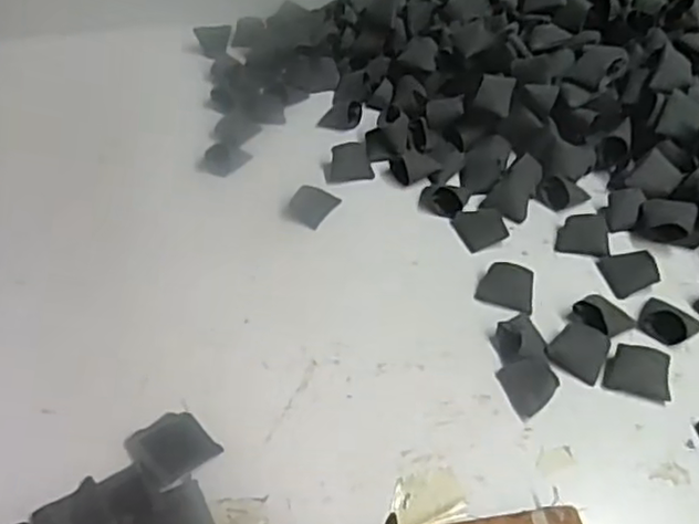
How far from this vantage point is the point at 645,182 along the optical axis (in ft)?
2.212

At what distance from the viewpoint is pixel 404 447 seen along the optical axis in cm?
50.2

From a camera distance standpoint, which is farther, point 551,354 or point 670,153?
point 670,153

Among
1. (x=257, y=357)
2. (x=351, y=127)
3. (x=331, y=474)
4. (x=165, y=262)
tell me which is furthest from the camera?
(x=351, y=127)

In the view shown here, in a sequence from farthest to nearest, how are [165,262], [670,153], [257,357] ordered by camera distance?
[670,153] > [165,262] > [257,357]

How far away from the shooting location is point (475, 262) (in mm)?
628

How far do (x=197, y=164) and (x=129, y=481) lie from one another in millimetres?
335

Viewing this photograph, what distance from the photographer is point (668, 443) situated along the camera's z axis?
514 millimetres

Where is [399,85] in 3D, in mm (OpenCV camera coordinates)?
(53, -190, 759)

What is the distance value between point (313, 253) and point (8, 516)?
31.6 centimetres

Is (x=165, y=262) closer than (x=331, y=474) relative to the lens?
No

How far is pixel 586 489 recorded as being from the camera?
484mm

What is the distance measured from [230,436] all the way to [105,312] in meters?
0.160

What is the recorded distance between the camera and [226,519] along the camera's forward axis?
1.491 ft

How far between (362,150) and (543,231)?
0.192 metres

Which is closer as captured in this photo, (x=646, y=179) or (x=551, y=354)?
(x=551, y=354)

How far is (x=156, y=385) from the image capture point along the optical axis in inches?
20.58

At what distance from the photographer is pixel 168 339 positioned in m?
0.552

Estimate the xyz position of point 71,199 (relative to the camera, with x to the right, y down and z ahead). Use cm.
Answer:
(-26.8, -6.0, 65.9)

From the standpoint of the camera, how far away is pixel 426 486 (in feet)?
1.574

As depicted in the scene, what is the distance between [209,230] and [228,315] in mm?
98

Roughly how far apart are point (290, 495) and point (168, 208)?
0.303 m

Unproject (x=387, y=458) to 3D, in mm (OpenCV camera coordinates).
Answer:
(26, 137, 496)
